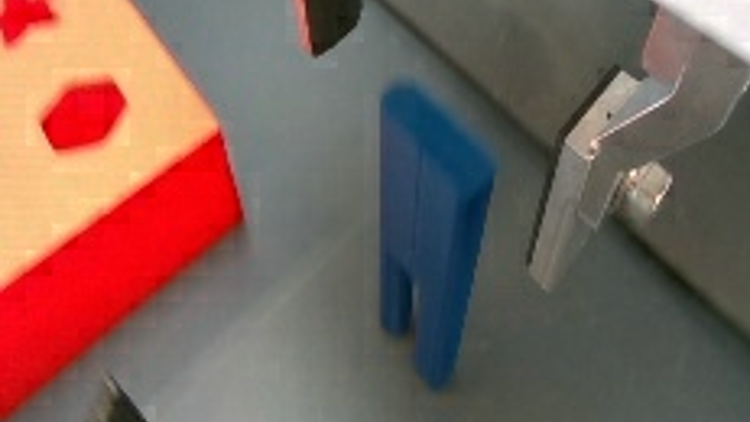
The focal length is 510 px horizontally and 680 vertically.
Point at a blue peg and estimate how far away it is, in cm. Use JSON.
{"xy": [436, 180], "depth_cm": 14.5}
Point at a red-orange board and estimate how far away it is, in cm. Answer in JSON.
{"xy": [118, 176], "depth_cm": 20.1}
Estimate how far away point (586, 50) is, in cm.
26.3
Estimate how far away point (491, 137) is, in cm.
28.8
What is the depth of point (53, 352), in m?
0.208
